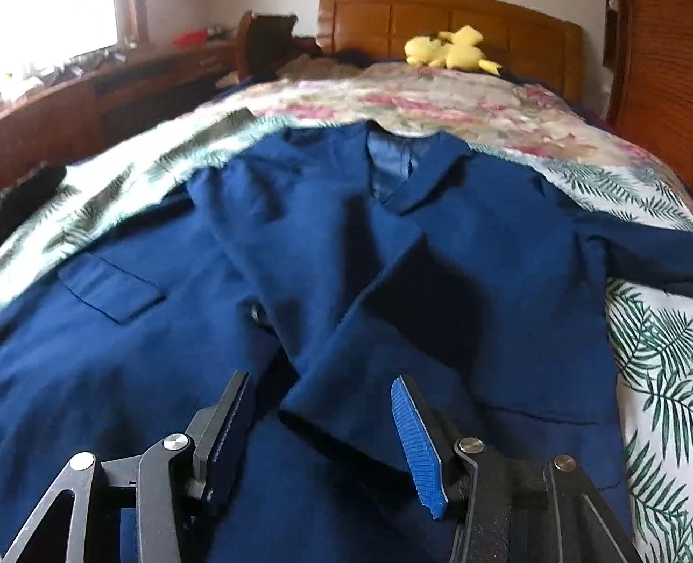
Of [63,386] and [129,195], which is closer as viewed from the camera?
[63,386]

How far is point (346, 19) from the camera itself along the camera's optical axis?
55.81 inches

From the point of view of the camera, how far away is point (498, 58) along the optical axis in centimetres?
127.6

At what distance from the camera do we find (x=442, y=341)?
185 mm

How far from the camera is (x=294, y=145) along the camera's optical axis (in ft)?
1.528

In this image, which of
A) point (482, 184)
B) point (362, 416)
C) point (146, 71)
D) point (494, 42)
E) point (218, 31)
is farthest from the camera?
point (218, 31)

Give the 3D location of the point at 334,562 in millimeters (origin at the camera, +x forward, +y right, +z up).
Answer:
(92, -2, -107)

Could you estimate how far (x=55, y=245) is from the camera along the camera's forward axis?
0.261m

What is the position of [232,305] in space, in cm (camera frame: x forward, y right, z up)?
(18.7, -6.7, -1.4)

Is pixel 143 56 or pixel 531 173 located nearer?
pixel 531 173

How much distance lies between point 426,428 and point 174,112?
1.690m

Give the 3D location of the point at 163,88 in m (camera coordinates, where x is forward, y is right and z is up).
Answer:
(1.180, -0.830, 0.920)

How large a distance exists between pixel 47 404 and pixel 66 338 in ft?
0.195

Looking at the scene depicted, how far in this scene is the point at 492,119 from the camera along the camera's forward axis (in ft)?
2.493

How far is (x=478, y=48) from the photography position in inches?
49.51

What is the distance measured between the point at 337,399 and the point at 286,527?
2.29 inches

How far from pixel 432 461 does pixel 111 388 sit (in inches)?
5.88

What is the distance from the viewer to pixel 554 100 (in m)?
1.115

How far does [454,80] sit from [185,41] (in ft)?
4.878

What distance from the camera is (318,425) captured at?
116 millimetres

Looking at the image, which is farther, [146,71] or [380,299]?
[146,71]

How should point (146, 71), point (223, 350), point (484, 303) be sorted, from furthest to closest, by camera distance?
point (146, 71) → point (484, 303) → point (223, 350)

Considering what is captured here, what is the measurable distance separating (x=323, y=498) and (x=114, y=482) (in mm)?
83
